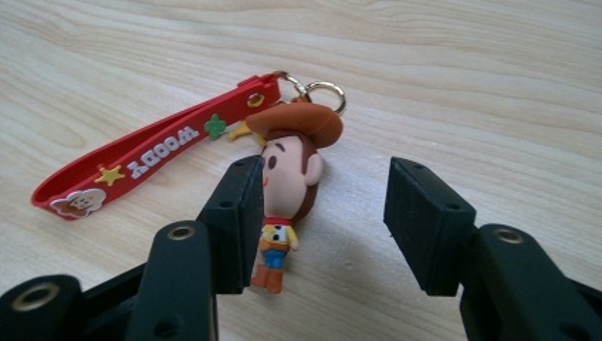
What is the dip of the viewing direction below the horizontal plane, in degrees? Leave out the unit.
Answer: 64
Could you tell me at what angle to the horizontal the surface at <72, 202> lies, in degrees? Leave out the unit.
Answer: 84
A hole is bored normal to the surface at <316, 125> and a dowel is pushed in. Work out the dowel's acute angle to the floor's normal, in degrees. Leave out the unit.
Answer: 74
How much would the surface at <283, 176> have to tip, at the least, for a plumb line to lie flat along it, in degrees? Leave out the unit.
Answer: 67
